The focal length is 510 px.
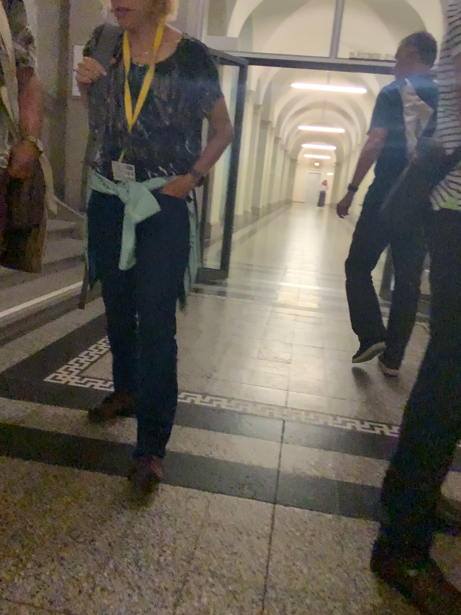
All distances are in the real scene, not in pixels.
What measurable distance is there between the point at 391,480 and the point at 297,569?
34 centimetres

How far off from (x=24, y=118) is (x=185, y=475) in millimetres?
1240

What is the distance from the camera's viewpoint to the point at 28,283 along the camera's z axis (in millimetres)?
3406

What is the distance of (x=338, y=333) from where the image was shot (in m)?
3.60

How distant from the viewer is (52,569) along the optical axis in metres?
1.25

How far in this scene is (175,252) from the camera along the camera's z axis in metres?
1.70

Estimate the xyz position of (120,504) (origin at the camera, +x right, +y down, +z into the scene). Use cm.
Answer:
(-33, 61, 152)

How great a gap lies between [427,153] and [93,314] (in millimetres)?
2539

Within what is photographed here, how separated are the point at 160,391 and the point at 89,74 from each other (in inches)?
42.3

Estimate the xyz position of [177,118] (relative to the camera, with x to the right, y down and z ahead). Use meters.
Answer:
(-0.17, -0.59, 1.66)

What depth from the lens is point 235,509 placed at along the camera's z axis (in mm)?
1558

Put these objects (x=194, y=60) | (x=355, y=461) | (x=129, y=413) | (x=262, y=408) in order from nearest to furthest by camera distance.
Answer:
(x=194, y=60) → (x=355, y=461) → (x=129, y=413) → (x=262, y=408)

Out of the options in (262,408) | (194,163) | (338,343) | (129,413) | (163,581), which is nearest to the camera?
(163,581)

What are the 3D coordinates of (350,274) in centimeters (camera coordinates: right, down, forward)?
(69, -15, 290)

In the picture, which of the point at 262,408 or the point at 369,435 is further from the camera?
the point at 262,408

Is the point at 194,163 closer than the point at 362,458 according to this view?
Yes

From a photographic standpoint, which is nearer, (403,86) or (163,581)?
(163,581)

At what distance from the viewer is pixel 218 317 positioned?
374 cm

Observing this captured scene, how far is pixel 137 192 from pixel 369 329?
1.69 m

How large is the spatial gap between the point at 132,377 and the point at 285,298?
105 inches

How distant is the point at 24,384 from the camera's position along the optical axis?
2.29 m

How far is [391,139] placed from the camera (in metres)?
2.56

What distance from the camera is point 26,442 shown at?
1814 mm
